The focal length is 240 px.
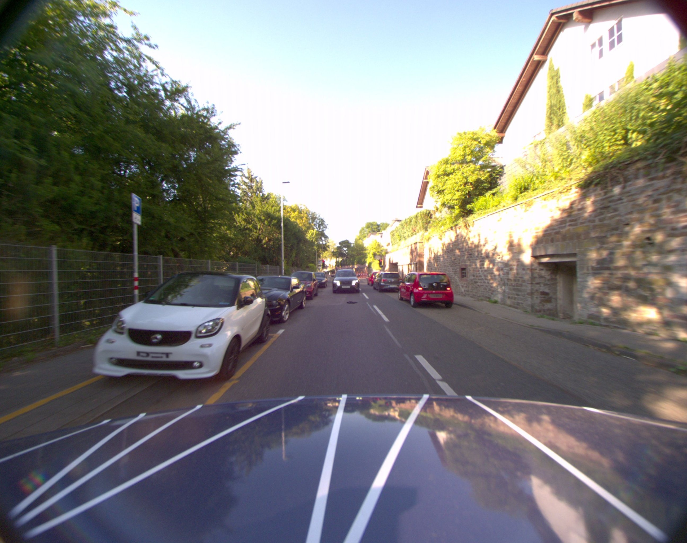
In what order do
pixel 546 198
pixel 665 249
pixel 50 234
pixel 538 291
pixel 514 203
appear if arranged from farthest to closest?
pixel 514 203, pixel 538 291, pixel 546 198, pixel 665 249, pixel 50 234

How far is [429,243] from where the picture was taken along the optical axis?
17421 millimetres

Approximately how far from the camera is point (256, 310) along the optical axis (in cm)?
474

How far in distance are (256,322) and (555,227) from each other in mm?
8701

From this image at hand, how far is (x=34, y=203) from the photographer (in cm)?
416

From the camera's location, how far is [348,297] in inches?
586

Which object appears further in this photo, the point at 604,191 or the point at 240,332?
the point at 604,191

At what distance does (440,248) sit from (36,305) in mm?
16265

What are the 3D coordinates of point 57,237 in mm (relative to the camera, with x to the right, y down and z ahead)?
(-5577, -710, 4679)

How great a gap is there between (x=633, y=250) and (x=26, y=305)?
475 inches

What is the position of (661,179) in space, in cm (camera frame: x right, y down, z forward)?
(620, -186, 472)

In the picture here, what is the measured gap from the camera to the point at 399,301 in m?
12.8

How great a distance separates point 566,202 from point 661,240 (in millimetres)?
2377

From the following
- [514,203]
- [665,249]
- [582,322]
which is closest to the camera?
[665,249]

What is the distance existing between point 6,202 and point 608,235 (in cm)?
1231

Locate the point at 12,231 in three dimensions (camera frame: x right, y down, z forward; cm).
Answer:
(-563, -73, 409)

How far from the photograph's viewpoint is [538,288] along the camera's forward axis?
816 cm

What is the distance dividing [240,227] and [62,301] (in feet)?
53.3

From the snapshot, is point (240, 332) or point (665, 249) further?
point (665, 249)

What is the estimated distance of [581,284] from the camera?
6442mm

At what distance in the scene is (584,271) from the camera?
6385mm

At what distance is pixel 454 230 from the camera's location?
43.8 ft

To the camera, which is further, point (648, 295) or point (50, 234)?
point (648, 295)
